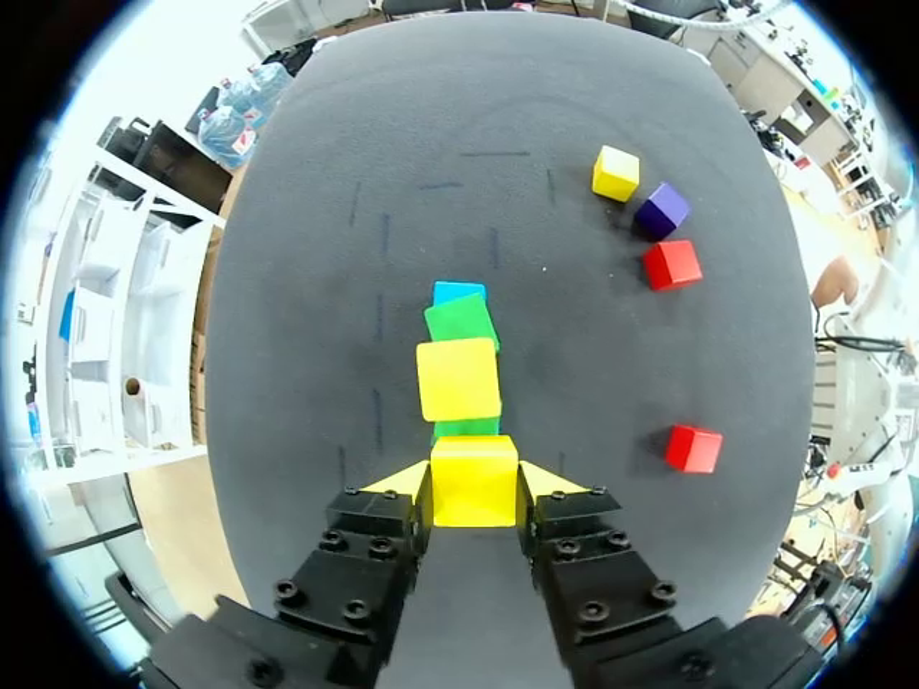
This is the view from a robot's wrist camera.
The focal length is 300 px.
Is the small yellow cube at (457, 369)'s width bigger than 2 cm? Answer: Yes.
The small yellow cube at (457, 369) and the red cube at (694, 448): which is further from the camera? Answer: The red cube.
Q: distance between the red cube at (694, 448) and the green cube at (461, 319), in cm? A rough figure will do. Answer: 18 cm.
Say the depth of the green cube at (461, 319). (Unit: cm) A rough figure will do. Answer: 15 cm.
